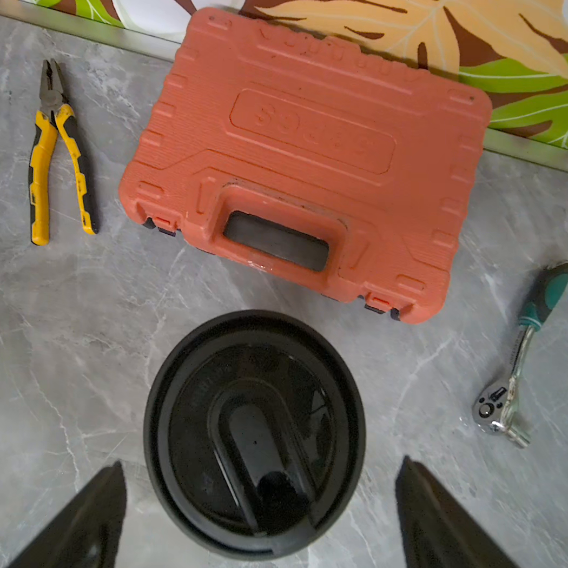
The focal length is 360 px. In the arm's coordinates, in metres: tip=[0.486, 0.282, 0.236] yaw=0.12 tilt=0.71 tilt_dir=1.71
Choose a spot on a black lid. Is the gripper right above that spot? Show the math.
Black lid: at (252, 428)
Spot straight below the gripper: (256, 457)
Error right in the picture ≈ -0.002 m
Error up in the picture ≈ 0.009 m
Picture right, in the arm's axes = (cos(yaw), sin(yaw)) = (cos(0.12), sin(0.12)) = (0.993, 0.120)
Picture up, in the arm's axes = (-sin(yaw), cos(yaw)) = (-0.120, 0.993)
Move = error right * picture right + error up * picture up = -0.002 * (0.993, 0.120) + 0.009 * (-0.120, 0.993) = (-0.003, 0.009) m
Target = tip + move = (0.486, 0.282) + (-0.003, 0.009) = (0.483, 0.291) m
Distance to move = sqrt((-0.003)^2 + 0.009^2) = 0.009 m
Lined up (within 0.02 m)? 0.009 < 0.02, so yes
